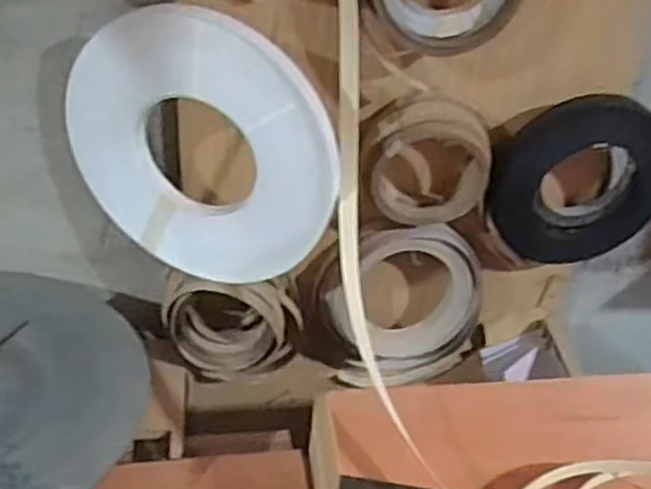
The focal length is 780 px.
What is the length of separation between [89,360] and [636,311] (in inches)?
37.65

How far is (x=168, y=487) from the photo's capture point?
967 mm

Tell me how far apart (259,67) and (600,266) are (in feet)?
2.41

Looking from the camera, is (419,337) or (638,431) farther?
(419,337)

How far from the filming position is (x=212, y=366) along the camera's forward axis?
1145 mm

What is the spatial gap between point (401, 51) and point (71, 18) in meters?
0.40

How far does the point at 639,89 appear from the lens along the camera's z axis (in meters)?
1.07

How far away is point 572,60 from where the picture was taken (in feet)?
3.45

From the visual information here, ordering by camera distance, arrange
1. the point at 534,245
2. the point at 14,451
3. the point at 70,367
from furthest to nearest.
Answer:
the point at 534,245
the point at 70,367
the point at 14,451

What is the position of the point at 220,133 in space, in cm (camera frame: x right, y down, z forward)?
(-14.0, -14.6, 105.6)

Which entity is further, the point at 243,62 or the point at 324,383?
the point at 324,383

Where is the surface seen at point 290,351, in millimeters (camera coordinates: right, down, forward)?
(-55, 171, 1229)

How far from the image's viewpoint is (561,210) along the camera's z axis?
1185mm

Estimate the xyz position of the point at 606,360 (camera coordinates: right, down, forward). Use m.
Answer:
(0.523, 0.216, 1.431)

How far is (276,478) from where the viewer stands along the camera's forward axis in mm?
993

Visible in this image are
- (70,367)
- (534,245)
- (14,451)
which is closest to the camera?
(14,451)

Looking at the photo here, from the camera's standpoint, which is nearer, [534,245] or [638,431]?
[638,431]

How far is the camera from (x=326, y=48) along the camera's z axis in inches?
39.63

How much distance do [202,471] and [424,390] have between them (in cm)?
30.6

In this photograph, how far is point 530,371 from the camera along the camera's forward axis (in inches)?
51.13

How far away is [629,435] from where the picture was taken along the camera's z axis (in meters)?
0.93

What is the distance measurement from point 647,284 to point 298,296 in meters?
0.63

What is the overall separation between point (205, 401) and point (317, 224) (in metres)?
0.50
